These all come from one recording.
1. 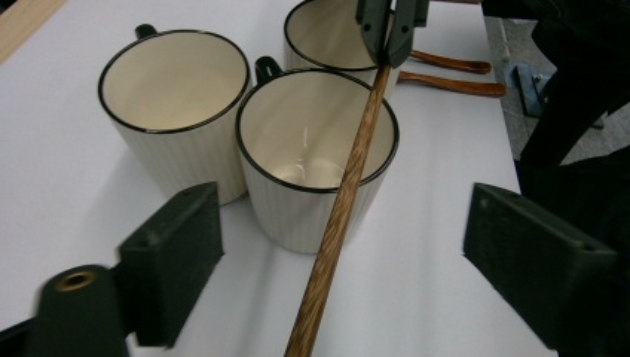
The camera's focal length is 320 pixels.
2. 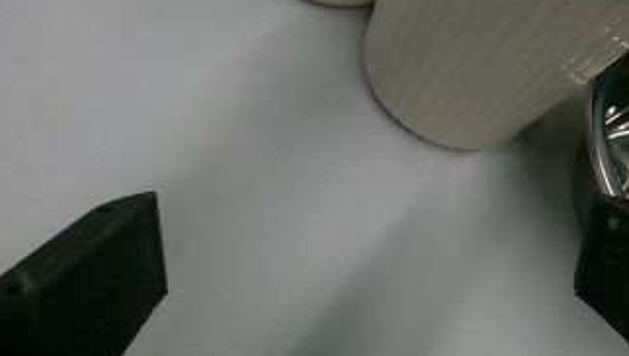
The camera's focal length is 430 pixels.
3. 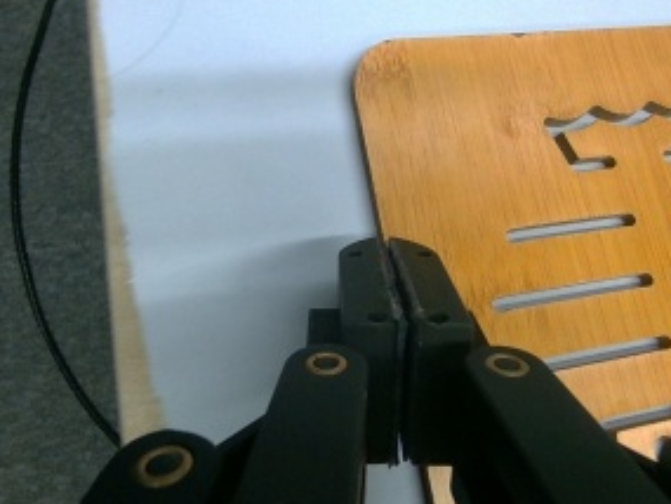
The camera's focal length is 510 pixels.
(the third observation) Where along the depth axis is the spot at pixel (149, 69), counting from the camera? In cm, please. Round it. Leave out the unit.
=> 12
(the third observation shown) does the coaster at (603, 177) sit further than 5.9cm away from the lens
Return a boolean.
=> true
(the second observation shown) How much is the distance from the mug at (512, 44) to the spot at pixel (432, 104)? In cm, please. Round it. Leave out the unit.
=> 4
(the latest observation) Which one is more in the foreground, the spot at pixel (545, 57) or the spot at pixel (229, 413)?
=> spot at pixel (229, 413)
